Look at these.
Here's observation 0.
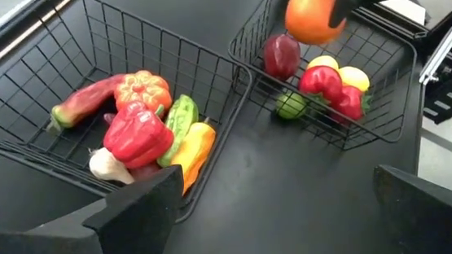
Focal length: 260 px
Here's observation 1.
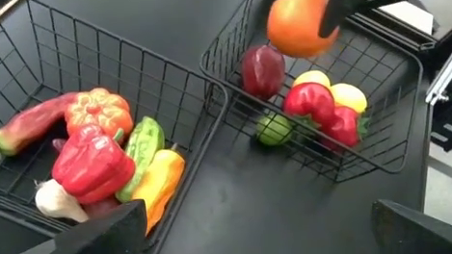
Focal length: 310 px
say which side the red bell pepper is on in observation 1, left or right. left
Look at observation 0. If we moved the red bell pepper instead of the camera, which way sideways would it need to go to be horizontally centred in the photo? right
